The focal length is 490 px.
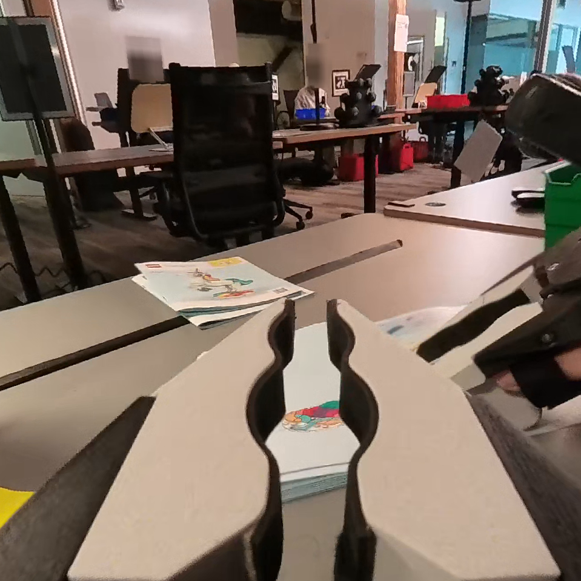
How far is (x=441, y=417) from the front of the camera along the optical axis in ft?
0.284

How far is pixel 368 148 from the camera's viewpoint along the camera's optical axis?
3.737 metres

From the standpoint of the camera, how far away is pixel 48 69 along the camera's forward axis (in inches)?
74.05

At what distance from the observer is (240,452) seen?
8.0 centimetres

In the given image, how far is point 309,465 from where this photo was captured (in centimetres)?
24.6

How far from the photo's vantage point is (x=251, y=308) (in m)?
0.461

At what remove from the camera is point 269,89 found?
2164 millimetres

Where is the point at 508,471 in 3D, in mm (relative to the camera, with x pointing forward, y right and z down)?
(74, 36, 30)

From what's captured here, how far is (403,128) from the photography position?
3461mm

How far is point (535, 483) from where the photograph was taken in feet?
0.236
